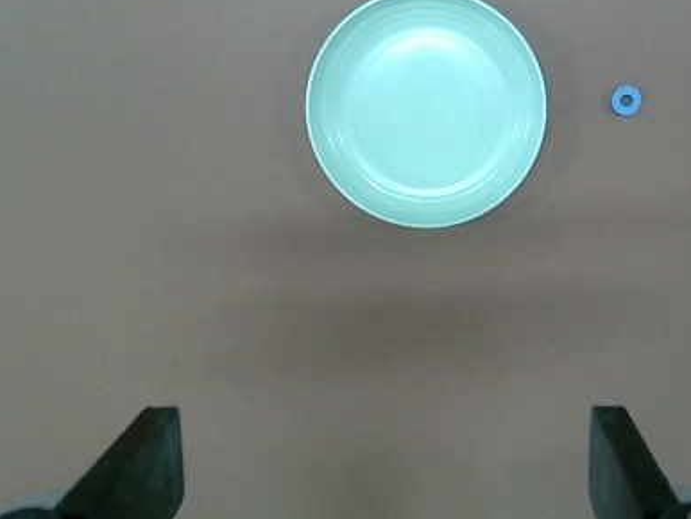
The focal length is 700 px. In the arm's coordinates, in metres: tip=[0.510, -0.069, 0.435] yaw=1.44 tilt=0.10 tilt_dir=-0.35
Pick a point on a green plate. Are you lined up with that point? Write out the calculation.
Green plate: pixel (423, 88)
Spot straight below the gripper: (430, 139)
Error right in the image: about -0.005 m
Error up in the image: about 0.044 m
Image right, in the arm's axes = (cos(yaw), sin(yaw)) = (cos(1.44), sin(1.44)) = (0.130, 0.991)
Image up, in the arm's axes = (-sin(yaw), cos(yaw)) = (-0.991, 0.130)
Move = error right * image right + error up * image up = -0.005 * (0.130, 0.991) + 0.044 * (-0.991, 0.130) = (-0.044, 0.001) m
New position = tip + move = (0.510, -0.069) + (-0.044, 0.001) = (0.466, -0.068) m
Length of the move = sqrt((-0.044)^2 + 0.001^2) = 0.044 m
Lined up (within 0.02 m)? 0.044 >= 0.02, so no
